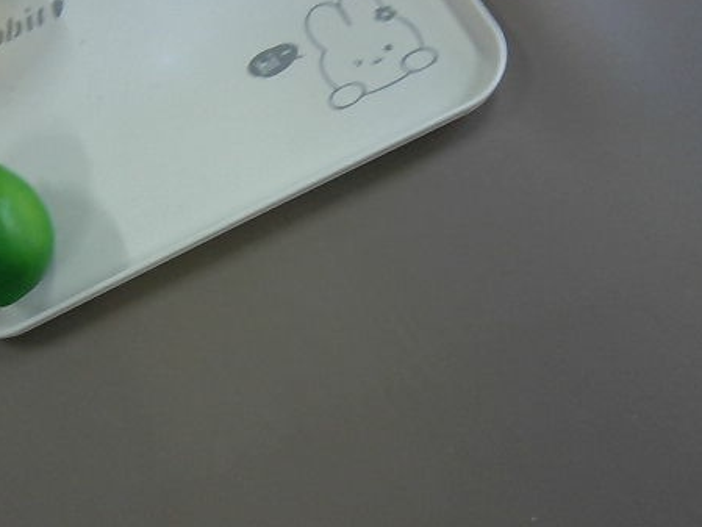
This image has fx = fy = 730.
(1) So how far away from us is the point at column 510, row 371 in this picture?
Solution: 32.1 cm
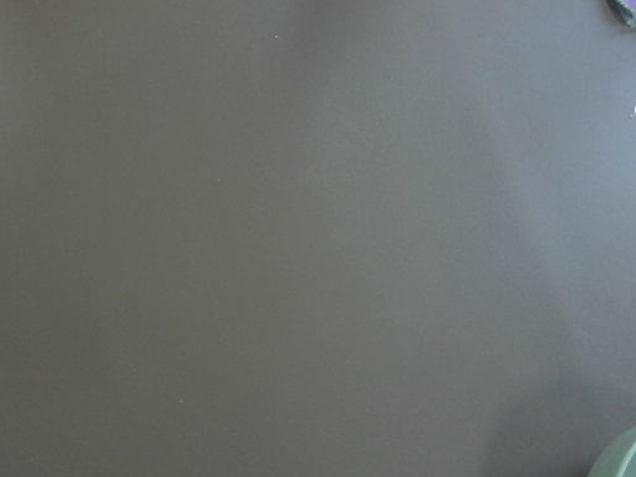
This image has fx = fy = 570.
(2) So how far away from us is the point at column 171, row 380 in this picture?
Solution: 30.5 cm
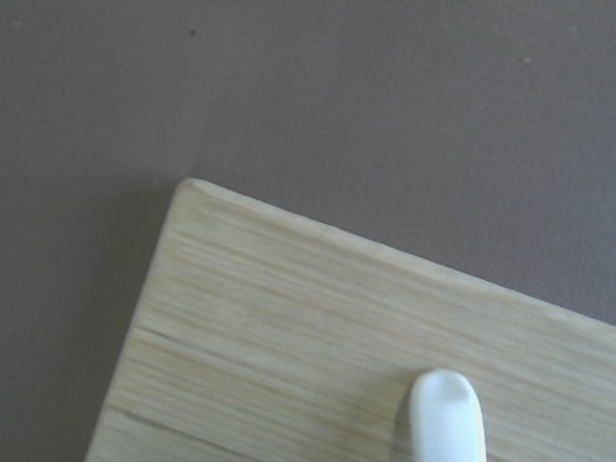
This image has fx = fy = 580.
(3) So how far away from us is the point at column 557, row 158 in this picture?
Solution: 16.0 cm
